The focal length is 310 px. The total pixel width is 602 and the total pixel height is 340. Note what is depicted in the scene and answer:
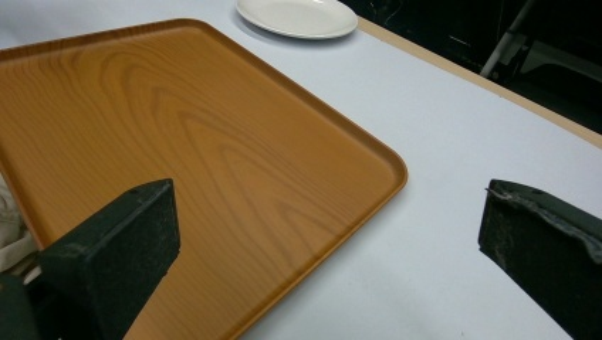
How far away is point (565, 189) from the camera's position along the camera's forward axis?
31.3 centimetres

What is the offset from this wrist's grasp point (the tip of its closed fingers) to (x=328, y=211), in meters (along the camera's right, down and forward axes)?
(0.014, 0.027, 0.136)

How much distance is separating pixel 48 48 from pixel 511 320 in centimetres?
50.7

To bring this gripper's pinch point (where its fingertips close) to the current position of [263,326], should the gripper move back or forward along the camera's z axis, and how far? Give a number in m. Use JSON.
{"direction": "forward", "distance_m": 0.074}

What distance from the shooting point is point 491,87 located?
47.1 cm

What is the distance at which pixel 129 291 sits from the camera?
0.069 m

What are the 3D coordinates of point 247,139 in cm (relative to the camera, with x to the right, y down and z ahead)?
(-5.0, -2.8, 29.1)

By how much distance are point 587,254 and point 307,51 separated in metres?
0.425

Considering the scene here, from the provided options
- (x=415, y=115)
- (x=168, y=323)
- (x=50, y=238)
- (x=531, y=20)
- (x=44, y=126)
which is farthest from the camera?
(x=531, y=20)

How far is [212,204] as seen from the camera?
0.237 m

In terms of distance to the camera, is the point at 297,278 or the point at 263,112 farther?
the point at 263,112

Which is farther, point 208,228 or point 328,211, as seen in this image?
point 328,211

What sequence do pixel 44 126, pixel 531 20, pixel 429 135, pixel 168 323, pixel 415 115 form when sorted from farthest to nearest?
pixel 531 20 → pixel 415 115 → pixel 429 135 → pixel 44 126 → pixel 168 323

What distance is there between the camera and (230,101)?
329 millimetres

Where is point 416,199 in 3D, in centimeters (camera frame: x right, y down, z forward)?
(10.4, 2.6, 27.5)

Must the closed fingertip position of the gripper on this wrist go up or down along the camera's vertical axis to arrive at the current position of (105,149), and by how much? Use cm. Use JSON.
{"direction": "up", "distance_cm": 2.4}

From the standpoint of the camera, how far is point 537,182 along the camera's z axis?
0.315 metres

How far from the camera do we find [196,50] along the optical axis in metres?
0.393

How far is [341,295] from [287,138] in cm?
15.5

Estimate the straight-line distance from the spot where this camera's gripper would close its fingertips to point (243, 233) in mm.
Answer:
130

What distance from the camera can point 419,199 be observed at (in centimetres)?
27.6

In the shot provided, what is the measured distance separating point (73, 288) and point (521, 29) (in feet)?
5.731

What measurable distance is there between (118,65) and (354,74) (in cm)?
28.5

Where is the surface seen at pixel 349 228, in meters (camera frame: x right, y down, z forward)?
(0.038, 0.046, 0.241)

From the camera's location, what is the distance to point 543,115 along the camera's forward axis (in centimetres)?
43.2

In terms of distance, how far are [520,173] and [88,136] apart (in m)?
0.419

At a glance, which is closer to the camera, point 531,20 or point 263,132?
point 263,132
